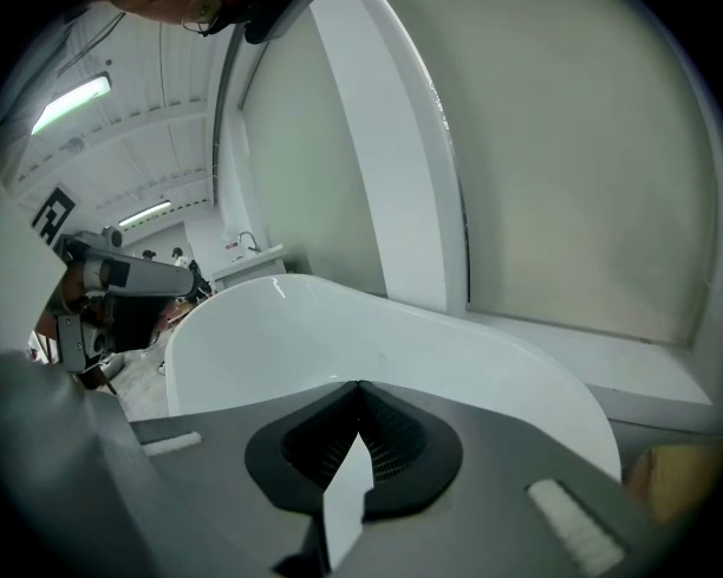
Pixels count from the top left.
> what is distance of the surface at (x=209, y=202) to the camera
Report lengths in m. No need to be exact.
3.94 m.
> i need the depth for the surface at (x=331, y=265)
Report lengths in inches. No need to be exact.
42 in.
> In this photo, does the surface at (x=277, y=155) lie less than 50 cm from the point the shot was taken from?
No.
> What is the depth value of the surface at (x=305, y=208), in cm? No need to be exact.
103 cm.
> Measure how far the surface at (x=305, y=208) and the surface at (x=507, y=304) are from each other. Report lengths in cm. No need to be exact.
113 cm.
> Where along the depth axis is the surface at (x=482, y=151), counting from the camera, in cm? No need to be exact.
36 cm.
